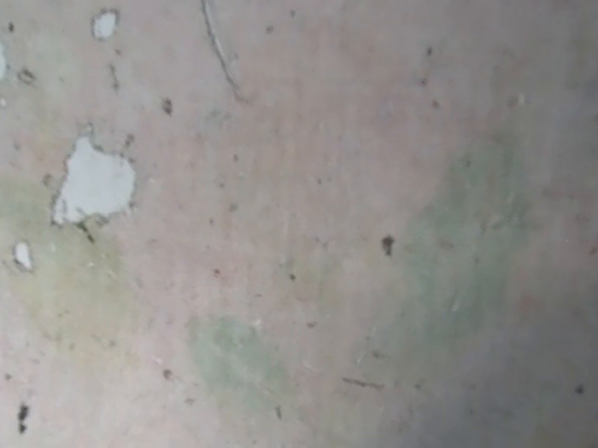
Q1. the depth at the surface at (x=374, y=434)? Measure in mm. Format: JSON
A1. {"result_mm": 90}

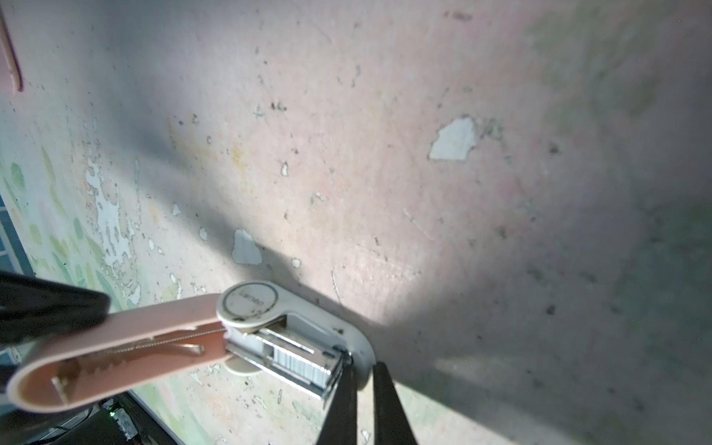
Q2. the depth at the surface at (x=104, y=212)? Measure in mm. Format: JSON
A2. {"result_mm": 191}

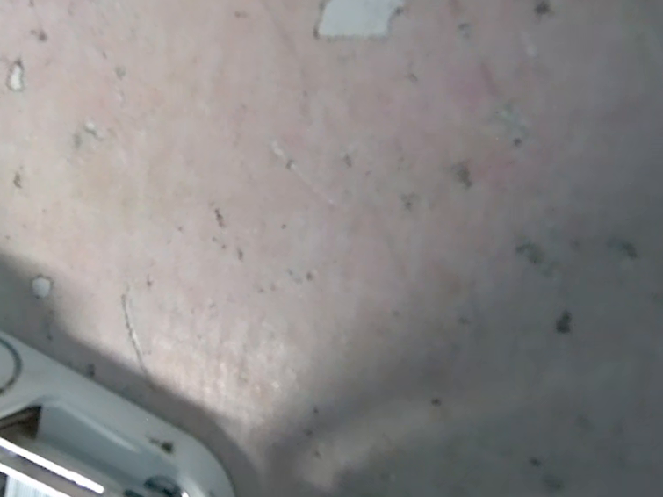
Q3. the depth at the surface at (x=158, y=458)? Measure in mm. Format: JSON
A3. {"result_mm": 99}

